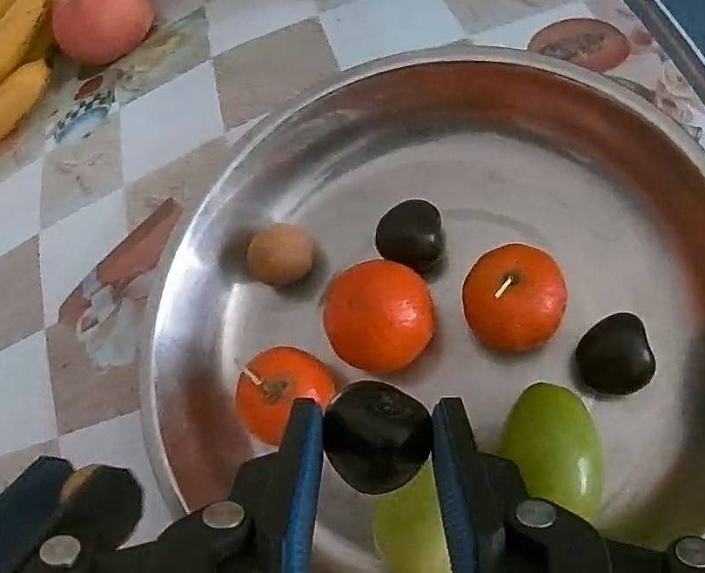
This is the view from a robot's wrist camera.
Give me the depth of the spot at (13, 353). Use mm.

About 267 mm from the camera.

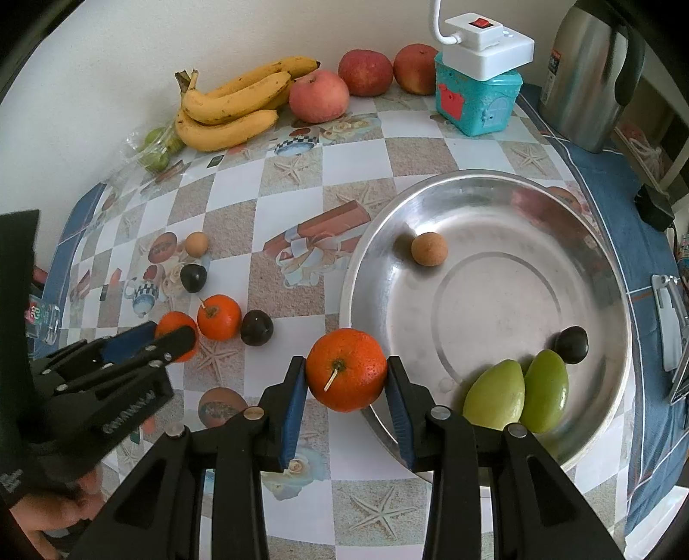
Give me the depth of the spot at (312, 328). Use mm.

About 196 mm from the camera.

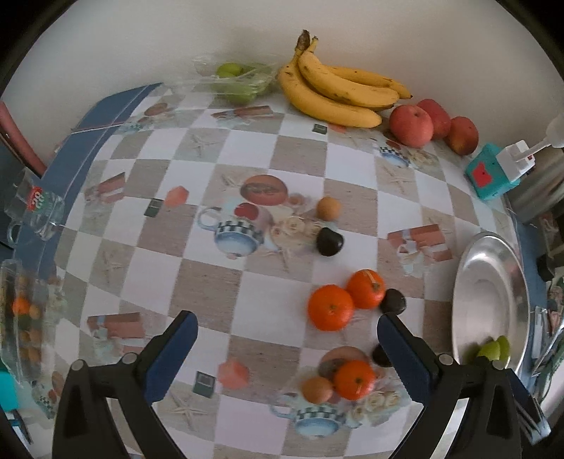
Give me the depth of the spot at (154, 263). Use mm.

About 203 mm from the camera.

